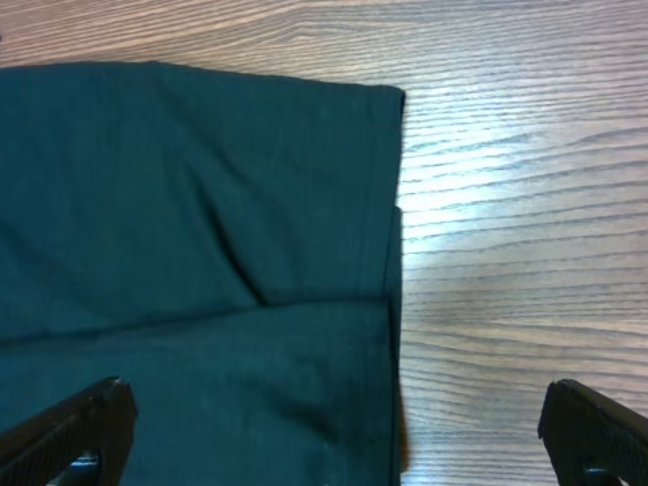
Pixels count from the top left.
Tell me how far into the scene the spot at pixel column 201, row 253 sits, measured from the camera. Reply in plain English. The z-distance from the camera to the spot at pixel column 201, row 253 is 33.0 cm.
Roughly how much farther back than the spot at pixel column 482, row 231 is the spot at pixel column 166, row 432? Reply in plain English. Compared with the spot at pixel column 482, row 231, the spot at pixel column 166, row 432 is farther from the lens by 5.9 cm.
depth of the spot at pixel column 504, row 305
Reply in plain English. In this image, the depth of the spot at pixel column 504, row 305 is roughly 27.8 cm.
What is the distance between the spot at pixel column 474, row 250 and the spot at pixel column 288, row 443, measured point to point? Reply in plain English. The spot at pixel column 288, row 443 lies at a distance from the spot at pixel column 474, row 250 of about 18.7 cm.
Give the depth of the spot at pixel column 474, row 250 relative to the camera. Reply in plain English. The range from the camera to the spot at pixel column 474, row 250 is 28.3 cm.
